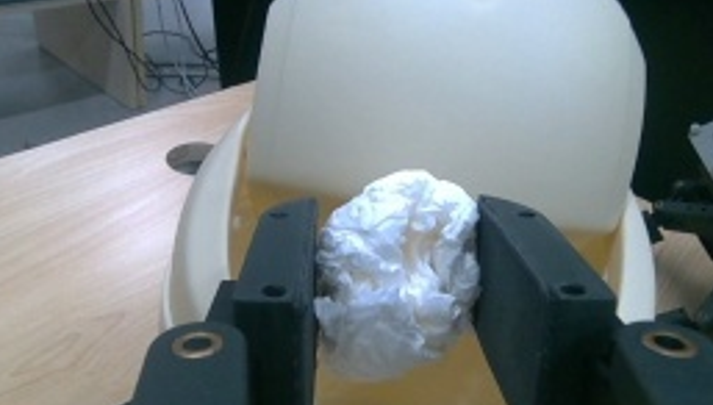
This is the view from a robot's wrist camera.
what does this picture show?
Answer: a dark two-jawed gripper holding a wadded-up white ball over an open cream bin on a table.
Report the depth value at the cream bin at (448, 59). [inches]
Answer: Depth: 5.2 inches.
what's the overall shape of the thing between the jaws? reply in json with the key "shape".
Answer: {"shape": "roughly round"}
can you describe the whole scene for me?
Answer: a dark gripper is holding a crumpled white ball, which looks like paper, between its two jaws. behind and below it is an open cream container with its lid up, sitting on a light wood-look table. there are some loose cables in the background at the top left.
What depth does the camera see the spot at (276, 45) at, in inches?
Answer: Estimated at 5.4 inches.
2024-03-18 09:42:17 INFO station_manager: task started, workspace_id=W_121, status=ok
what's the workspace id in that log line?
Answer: W_121
